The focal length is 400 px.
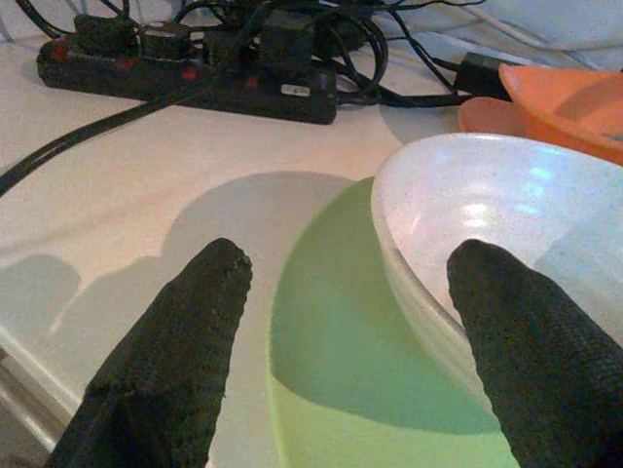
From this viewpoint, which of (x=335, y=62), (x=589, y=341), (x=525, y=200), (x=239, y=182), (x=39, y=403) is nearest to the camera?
(x=589, y=341)

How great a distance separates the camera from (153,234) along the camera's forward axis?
0.208 meters

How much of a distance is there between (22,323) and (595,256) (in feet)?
0.855

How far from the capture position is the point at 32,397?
15.5 cm

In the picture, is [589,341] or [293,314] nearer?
[589,341]

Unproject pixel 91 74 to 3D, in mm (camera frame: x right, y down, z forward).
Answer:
(-179, -128, 305)

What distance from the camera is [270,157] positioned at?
289mm

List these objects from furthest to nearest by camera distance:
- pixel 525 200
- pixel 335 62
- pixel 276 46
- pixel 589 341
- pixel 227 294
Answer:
pixel 335 62
pixel 276 46
pixel 525 200
pixel 227 294
pixel 589 341

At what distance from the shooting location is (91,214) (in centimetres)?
21.0

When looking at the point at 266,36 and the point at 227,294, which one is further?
the point at 266,36

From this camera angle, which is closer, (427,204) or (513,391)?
(513,391)

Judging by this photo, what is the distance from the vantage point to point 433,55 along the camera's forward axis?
1.634 ft

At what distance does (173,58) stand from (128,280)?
0.721ft

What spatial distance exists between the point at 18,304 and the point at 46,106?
0.183 metres

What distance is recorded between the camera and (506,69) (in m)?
0.328

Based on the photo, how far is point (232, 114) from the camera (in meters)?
0.329

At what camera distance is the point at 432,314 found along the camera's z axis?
0.106m

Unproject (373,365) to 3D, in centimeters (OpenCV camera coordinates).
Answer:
(2.2, 5.1, 15.5)

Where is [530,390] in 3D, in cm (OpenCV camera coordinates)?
(3.6, 2.6, 6.7)

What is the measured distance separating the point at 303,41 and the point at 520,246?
23.5 cm

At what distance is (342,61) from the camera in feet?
1.354

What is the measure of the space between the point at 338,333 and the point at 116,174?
0.567 ft

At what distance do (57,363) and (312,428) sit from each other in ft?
0.359
